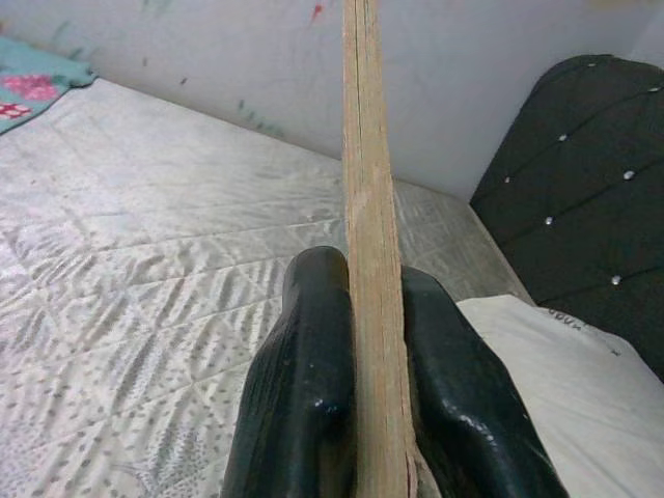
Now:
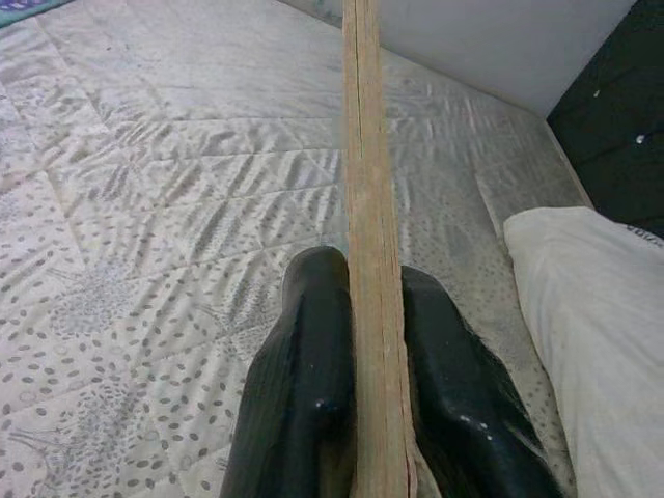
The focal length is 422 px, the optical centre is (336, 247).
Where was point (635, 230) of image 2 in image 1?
[555, 314]
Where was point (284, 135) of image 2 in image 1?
[216, 252]
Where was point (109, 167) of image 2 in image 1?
[22, 313]
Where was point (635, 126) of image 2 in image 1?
[542, 209]
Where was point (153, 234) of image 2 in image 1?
[68, 387]
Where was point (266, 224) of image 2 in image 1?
[196, 354]
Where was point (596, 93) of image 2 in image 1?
[507, 179]
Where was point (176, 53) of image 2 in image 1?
[105, 179]
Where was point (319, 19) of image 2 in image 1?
[251, 130]
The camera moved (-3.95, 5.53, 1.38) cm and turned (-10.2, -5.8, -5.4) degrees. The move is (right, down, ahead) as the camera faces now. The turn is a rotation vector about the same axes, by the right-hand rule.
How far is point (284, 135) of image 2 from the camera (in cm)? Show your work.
Same point in image 1: (216, 252)
Lens distortion: small
With the camera's turn undone = (216, 252) rotated by (10.2, 5.8, 5.4) degrees = (263, 168)
Shift in y = 168 - 135 = 33 px
Pixels from centre = 168 - 247 = -79 px
Depth = (focal length · move down - pixels from centre · move ahead) / shift = (422 · 5.53 - (-79) · 1.38) / 33 = (2333.66 - (-109.02)) / 33 = 2442.68 / 33 = 74.0 cm
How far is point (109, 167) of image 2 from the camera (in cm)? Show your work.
Same point in image 1: (22, 313)
Lens distortion: small
With the camera's turn undone = (22, 313) rotated by (10.2, 5.8, 5.4) degrees = (84, 210)
Shift in y = 210 - 167 = 43 px
Pixels from centre = 210 - 247 = -37 px
Depth = (focal length · move down - pixels from centre · move ahead) / shift = (422 · 5.53 - (-37) · 1.38) / 43 = (2333.66 - (-51.06)) / 43 = 2384.72 / 43 = 55.5 cm
